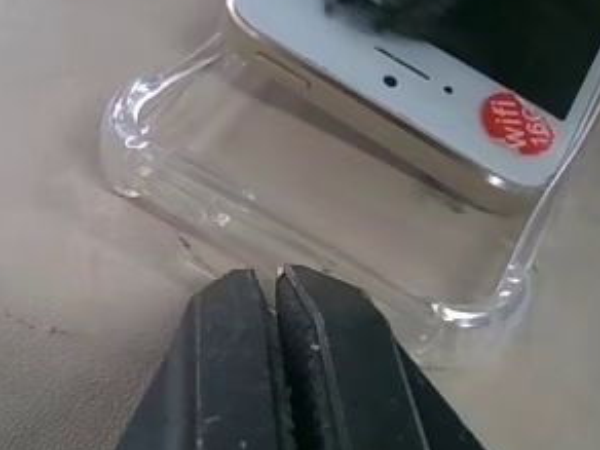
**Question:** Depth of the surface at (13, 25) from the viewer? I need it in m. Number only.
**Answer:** 0.121

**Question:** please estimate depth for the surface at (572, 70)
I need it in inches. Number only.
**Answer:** 4.9

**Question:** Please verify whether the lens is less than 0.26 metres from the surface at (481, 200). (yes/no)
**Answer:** Yes.

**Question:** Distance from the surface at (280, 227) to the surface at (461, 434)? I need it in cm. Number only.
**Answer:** 5.1

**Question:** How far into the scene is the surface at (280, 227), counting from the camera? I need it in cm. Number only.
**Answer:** 11.4

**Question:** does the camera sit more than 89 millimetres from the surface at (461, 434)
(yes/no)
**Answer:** No.

